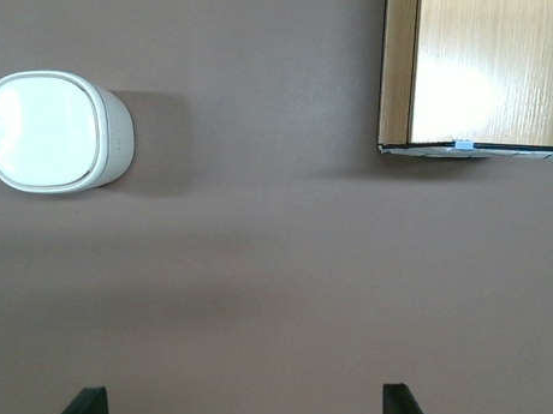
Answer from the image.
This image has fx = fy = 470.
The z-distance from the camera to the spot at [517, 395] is 677 mm.
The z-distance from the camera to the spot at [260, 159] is 636 mm.
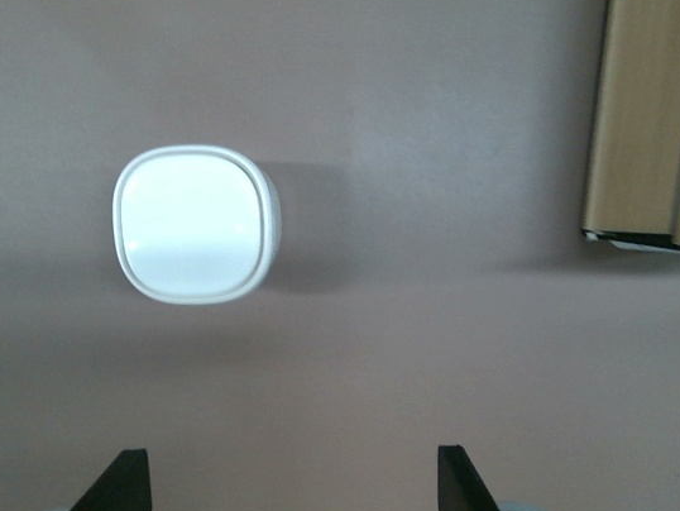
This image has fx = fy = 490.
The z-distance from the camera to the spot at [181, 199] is 395 mm.
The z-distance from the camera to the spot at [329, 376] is 556 mm.
